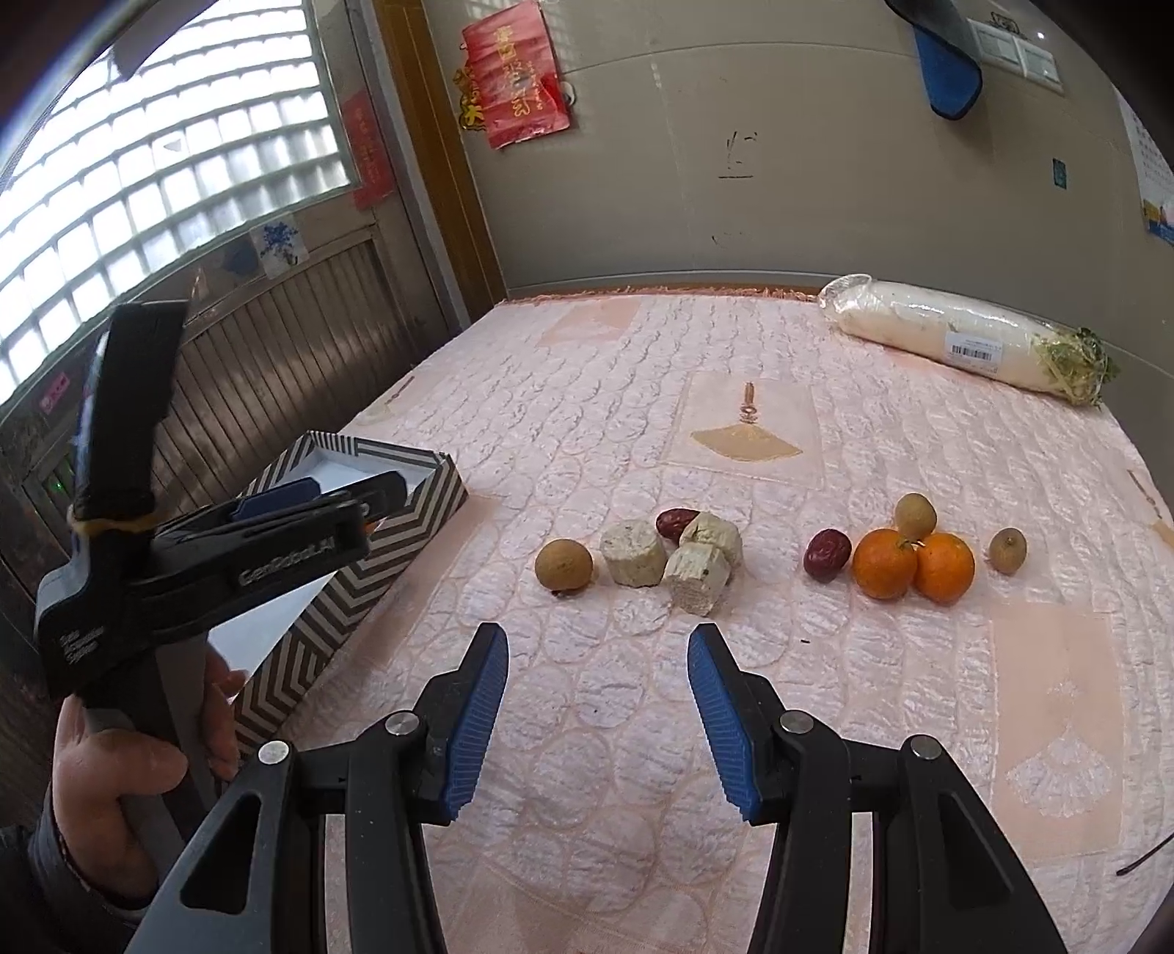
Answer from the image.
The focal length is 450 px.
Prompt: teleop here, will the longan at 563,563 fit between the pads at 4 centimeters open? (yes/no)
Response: yes

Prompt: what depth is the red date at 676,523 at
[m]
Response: 0.228 meters

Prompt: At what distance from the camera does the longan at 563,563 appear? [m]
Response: 0.217 meters

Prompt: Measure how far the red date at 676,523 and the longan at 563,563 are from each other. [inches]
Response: 2.4 inches

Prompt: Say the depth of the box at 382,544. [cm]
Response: 24.9 centimeters

